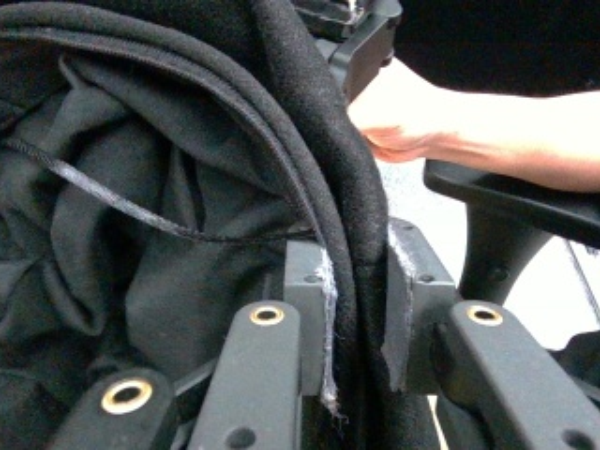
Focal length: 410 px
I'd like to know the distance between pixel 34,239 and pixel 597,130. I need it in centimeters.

36.2 centimeters

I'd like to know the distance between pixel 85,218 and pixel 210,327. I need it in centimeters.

6.1 centimeters

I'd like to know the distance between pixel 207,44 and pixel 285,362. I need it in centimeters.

7.7 centimeters

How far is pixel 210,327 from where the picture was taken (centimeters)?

15.1 centimeters

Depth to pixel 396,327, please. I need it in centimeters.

8.4 centimeters

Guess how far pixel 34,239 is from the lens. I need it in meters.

0.171 meters

